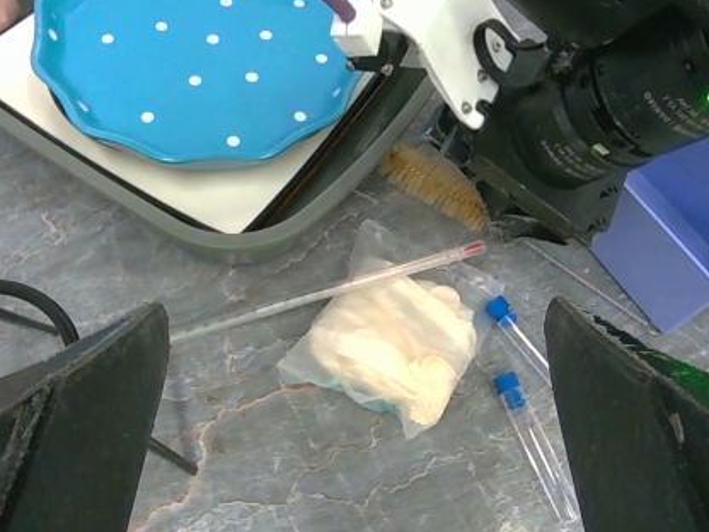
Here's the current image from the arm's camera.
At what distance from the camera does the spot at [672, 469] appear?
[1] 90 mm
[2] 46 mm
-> 1
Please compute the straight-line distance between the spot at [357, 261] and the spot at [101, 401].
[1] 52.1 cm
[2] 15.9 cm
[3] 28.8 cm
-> 3
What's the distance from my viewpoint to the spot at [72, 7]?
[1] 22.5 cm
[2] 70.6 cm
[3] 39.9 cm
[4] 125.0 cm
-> 3
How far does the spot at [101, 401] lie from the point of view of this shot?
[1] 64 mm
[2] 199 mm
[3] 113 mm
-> 3
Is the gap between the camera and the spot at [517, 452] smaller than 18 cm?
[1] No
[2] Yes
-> 1
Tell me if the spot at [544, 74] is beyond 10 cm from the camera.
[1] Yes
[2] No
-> 1
